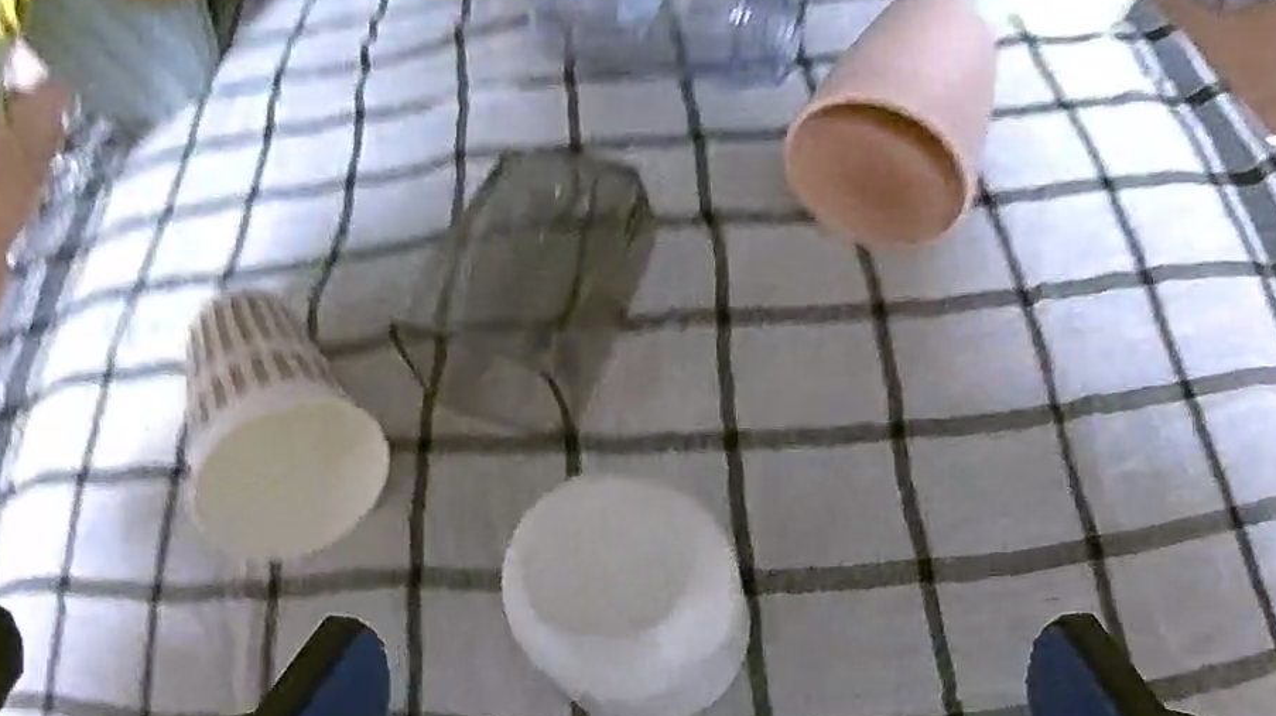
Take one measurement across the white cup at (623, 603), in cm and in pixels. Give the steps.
True span: about 6.1 cm
Endpoints: (549, 678), (713, 514)
Span in the image = sqrt((713 - 549)^2 + (678 - 514)^2) = 232 px
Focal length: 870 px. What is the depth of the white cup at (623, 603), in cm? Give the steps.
Distance from the camera = focal length * true span / span in the image = 870 * 6.1 / 232 = 22.9 cm
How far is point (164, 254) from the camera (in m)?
0.395
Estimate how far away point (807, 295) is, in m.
0.339
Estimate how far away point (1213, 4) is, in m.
0.430
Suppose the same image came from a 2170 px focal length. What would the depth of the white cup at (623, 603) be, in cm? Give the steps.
Distance from the camera = focal length * true span / span in the image = 2170 * 6.1 / 232 = 57.1 cm
